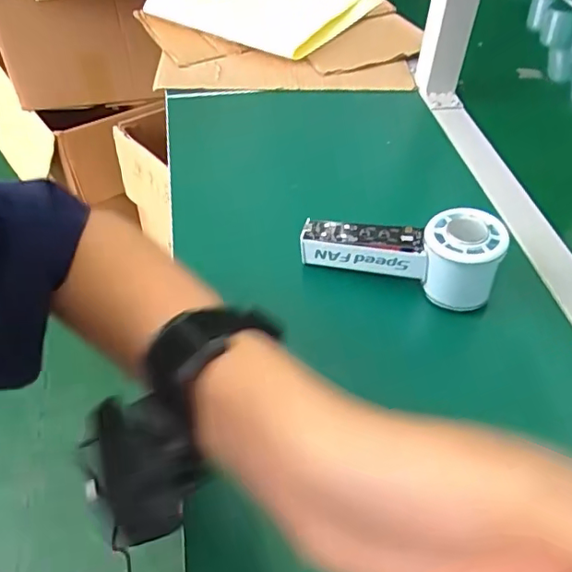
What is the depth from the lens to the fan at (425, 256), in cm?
43.2
